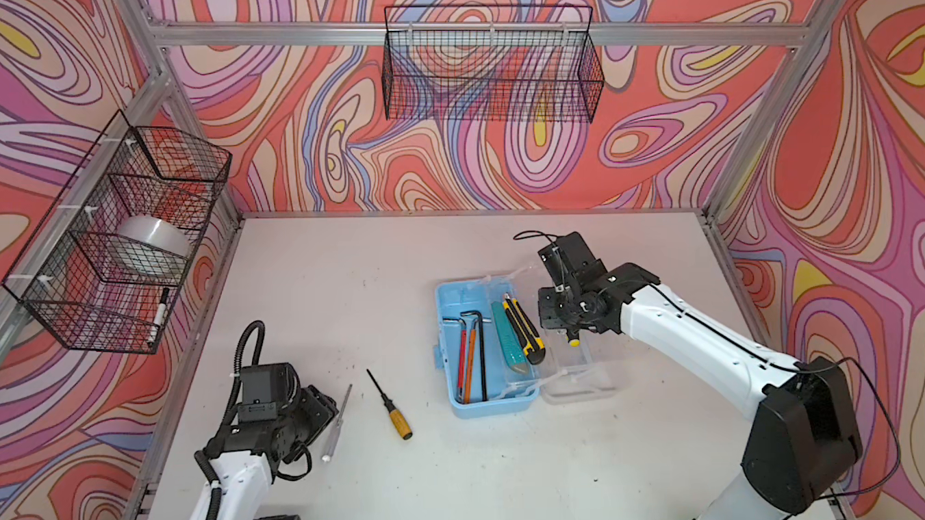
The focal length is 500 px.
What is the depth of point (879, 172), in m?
0.784
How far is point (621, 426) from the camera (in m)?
0.907
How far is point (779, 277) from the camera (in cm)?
102.8
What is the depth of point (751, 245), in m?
1.132
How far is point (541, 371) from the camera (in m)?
0.899
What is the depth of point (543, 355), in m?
0.890
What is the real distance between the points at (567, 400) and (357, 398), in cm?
38.6
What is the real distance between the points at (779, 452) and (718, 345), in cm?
10.8
